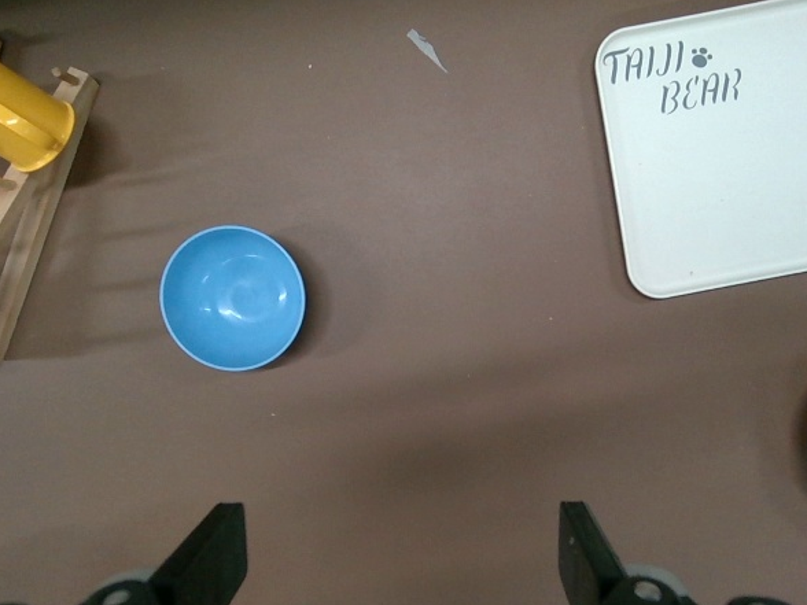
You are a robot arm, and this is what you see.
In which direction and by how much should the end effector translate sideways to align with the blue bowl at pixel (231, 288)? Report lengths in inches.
7.6 inches to the left

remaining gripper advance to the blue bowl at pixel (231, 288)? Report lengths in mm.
364 millimetres

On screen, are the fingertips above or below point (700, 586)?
above

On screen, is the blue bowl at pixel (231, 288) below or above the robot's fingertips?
above

